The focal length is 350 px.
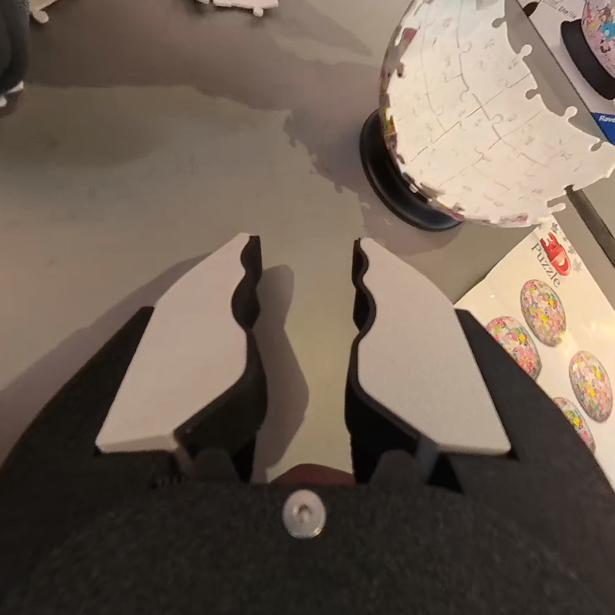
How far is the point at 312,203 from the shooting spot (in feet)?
0.611

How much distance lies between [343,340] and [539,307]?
154 millimetres

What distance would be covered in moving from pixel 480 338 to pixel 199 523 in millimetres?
69

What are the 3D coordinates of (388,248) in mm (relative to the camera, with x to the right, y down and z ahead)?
(47, -36, 201)

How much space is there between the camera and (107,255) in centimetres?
14.5

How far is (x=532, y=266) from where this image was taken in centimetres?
24.6

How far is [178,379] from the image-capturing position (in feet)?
0.245

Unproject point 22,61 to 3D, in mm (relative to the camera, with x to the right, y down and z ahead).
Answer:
(-113, -98, 129)

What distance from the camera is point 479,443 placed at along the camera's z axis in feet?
0.214

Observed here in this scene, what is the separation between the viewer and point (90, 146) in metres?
0.147

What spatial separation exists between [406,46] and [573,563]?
0.617ft

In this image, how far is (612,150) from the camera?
17.4 cm

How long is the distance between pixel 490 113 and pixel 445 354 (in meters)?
0.190

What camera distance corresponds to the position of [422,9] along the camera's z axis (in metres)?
0.153

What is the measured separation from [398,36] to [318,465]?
199 mm

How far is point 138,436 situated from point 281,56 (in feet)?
0.704

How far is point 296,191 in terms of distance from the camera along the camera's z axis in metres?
0.184

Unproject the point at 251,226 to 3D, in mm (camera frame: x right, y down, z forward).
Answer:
(-28, -41, 171)
